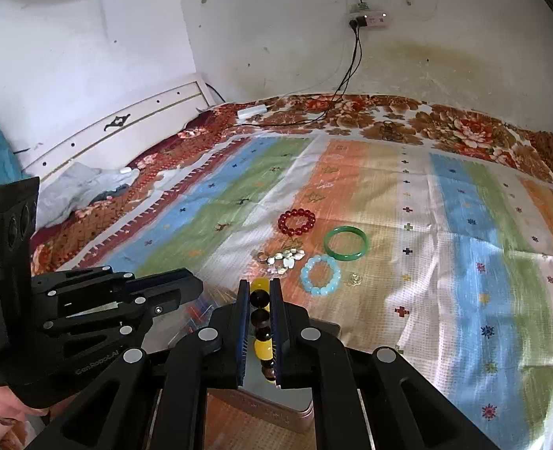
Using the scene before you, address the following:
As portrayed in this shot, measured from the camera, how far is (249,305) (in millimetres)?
108

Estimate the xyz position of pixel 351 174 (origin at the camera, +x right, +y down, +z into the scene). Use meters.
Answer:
(0.179, -0.121, 0.554)

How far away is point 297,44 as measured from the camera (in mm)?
908

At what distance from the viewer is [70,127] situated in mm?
657

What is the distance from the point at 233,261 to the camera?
1.233ft

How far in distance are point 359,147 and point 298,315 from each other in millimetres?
688

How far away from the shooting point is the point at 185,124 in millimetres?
1132

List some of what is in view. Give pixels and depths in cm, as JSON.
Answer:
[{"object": "headboard", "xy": [114, 130], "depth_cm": 83.2}]

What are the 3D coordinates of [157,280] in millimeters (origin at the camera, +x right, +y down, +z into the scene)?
(-81, 38, 148)

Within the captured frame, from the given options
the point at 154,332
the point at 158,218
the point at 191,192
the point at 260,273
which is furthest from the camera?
the point at 191,192

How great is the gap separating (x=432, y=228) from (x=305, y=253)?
23.4 centimetres

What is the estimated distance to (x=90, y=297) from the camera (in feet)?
0.409

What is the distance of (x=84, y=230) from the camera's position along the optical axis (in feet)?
1.635

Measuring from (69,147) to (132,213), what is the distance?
0.539 metres

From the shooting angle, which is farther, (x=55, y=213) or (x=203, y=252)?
(x=55, y=213)

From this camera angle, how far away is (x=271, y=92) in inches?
44.60

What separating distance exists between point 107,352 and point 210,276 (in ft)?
0.912

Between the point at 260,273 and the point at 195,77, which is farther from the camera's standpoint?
the point at 195,77
